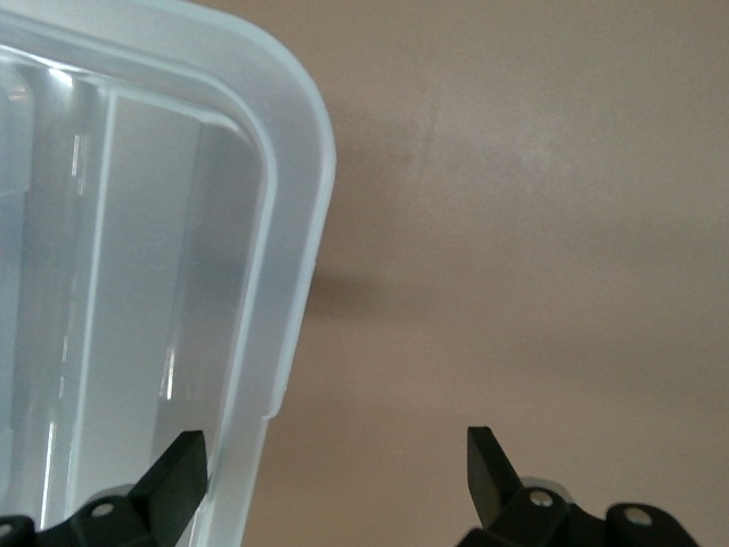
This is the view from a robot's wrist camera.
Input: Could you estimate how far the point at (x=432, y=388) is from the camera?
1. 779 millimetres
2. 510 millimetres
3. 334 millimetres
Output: 3
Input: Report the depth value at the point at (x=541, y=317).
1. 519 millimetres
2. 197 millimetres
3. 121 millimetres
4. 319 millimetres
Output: 4
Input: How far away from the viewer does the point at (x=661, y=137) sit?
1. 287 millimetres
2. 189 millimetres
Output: 1
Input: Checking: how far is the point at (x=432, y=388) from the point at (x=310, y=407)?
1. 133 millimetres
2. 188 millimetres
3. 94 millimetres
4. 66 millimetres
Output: 3
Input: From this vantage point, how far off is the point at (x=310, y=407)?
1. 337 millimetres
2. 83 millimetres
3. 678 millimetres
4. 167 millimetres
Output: 1
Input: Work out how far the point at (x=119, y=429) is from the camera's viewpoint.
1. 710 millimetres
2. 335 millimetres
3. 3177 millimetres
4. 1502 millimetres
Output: 2
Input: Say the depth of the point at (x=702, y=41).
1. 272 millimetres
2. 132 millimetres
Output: 1
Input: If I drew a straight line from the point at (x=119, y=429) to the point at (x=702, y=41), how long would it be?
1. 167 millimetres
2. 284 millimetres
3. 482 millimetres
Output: 3
